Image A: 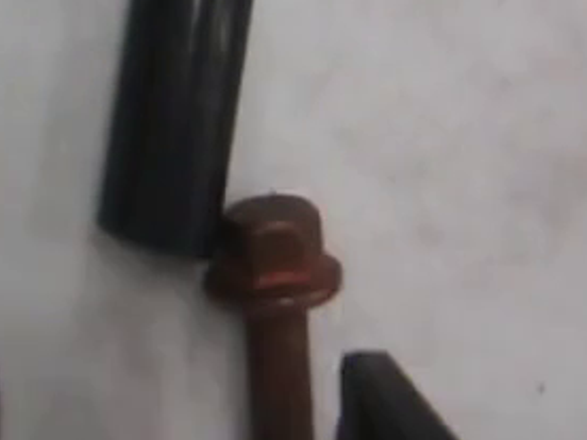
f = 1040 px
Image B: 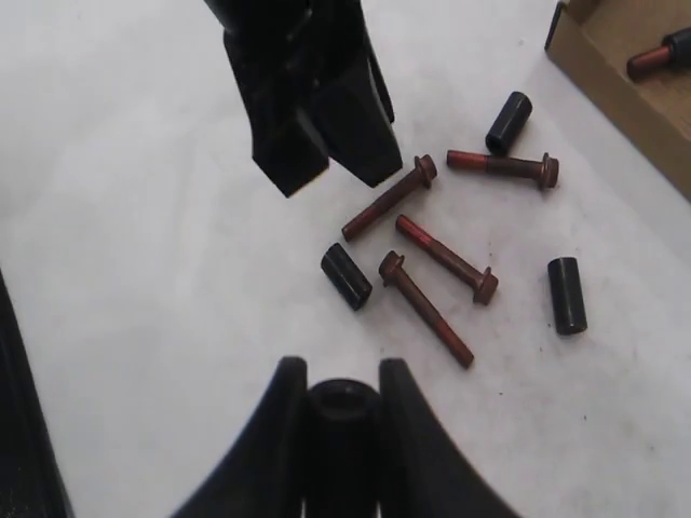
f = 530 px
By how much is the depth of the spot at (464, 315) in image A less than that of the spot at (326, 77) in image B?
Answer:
1.4 inches
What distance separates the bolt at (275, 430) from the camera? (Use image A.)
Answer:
5.9 inches
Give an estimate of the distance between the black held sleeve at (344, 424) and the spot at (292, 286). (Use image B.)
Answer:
8.8 inches
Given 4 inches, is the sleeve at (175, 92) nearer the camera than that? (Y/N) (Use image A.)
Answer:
N
